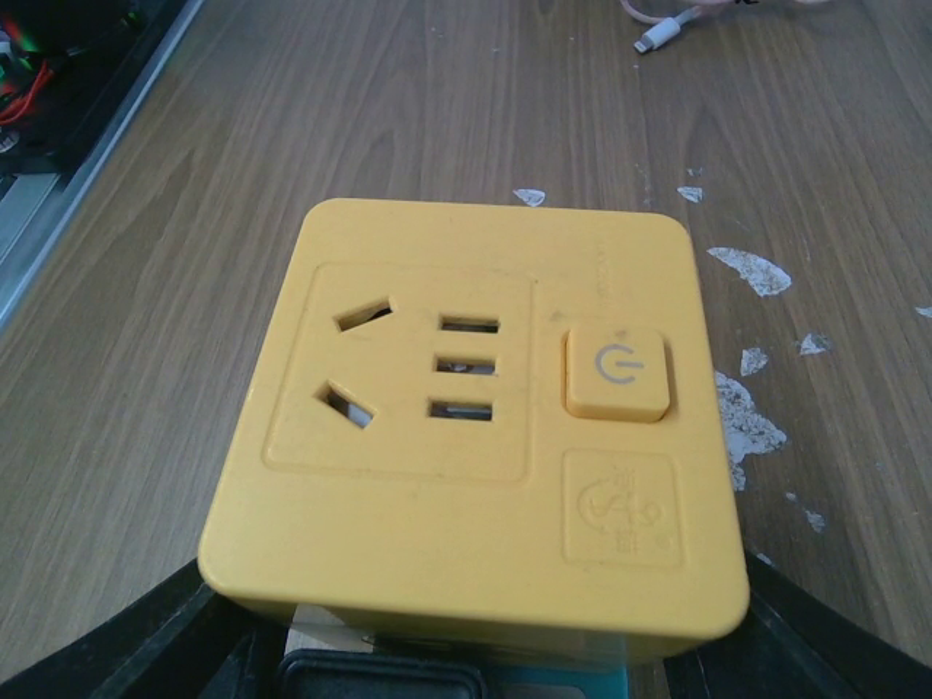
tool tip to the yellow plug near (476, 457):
0.04m
